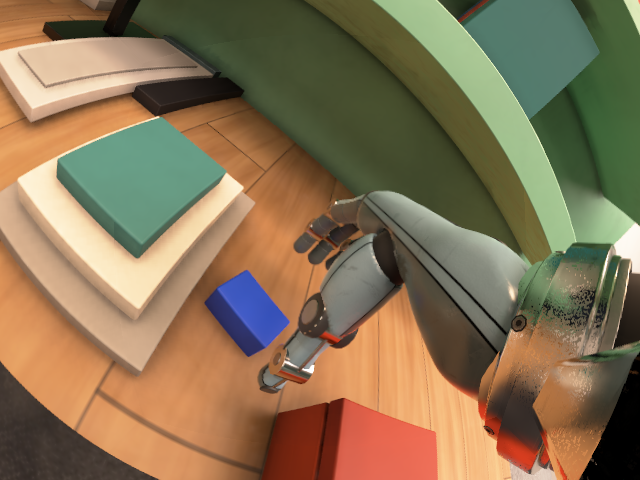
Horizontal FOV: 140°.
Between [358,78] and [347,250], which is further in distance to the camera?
[358,78]

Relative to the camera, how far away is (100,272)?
111 mm

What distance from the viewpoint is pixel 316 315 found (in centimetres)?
11.8

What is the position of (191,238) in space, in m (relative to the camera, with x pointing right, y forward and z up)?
(-0.094, 0.175, 0.001)

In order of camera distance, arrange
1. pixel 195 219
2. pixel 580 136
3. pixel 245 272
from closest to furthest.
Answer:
pixel 195 219 < pixel 245 272 < pixel 580 136

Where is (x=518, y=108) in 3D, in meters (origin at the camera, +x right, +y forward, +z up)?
(0.210, 0.196, 0.139)

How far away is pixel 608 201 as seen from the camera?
446 millimetres

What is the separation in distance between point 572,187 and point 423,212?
749mm

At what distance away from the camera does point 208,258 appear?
0.666 ft

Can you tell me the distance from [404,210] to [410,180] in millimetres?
534

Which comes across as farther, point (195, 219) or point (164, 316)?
point (195, 219)

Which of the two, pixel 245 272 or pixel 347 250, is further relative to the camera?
pixel 245 272

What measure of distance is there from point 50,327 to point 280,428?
181 mm

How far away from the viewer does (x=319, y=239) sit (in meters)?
0.23

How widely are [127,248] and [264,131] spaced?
436mm

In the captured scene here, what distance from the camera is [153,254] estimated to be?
0.14 m

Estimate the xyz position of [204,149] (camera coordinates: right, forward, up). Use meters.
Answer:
(-0.161, 0.326, 0.126)

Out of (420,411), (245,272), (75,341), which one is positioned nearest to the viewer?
(75,341)

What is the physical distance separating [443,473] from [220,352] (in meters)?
0.36

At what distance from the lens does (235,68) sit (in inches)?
19.45

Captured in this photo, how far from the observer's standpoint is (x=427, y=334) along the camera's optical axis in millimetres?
69

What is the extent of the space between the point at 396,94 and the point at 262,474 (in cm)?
63.6

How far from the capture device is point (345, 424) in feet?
0.43
